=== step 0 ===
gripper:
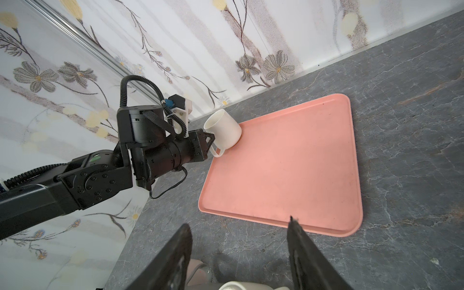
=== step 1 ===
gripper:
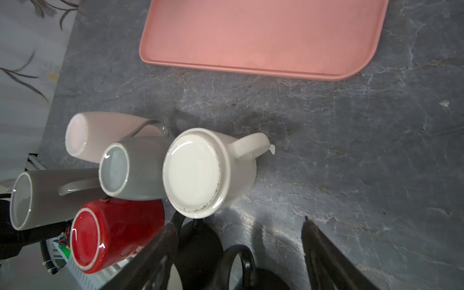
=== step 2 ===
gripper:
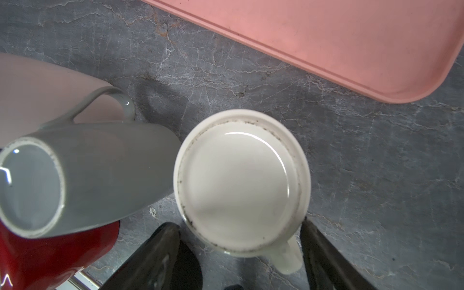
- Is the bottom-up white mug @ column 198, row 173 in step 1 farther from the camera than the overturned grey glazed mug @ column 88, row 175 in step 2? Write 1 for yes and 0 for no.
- 1
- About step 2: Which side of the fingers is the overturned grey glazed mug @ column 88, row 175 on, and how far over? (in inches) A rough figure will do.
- left 3 in
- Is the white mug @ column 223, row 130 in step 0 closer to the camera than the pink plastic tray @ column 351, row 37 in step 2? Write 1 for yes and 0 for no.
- 0
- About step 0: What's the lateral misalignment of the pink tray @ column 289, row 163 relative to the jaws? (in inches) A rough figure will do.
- right 4 in
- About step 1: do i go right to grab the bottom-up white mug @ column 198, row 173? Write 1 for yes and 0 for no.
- 0
